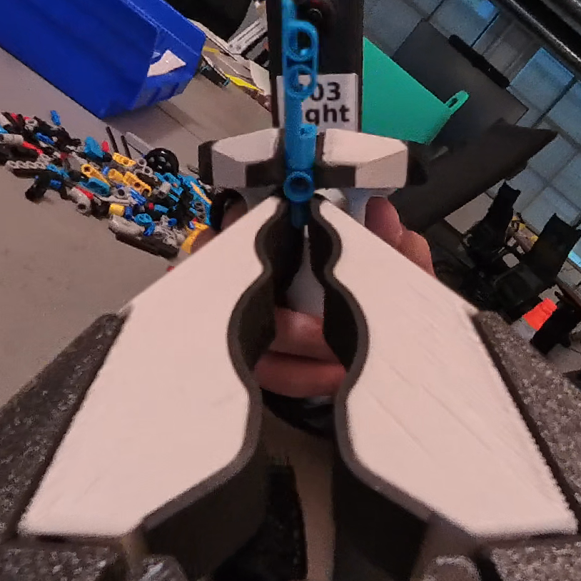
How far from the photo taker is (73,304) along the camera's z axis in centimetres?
30.2

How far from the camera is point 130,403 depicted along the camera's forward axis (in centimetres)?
8.0

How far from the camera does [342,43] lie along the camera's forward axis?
26.0 cm

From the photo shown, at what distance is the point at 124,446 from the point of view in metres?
0.075

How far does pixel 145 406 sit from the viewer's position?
80mm

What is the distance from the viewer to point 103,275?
34.1cm
